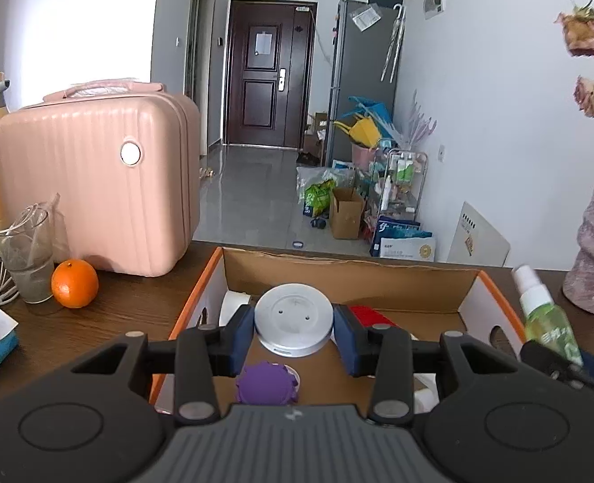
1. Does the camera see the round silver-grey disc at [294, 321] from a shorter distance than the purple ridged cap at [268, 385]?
Yep.
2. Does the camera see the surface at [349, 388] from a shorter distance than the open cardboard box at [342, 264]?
Yep.
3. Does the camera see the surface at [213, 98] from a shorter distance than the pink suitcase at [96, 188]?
Nope.
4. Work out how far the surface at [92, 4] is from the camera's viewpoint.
1.834 meters or so.
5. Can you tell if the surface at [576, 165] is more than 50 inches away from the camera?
Nope.
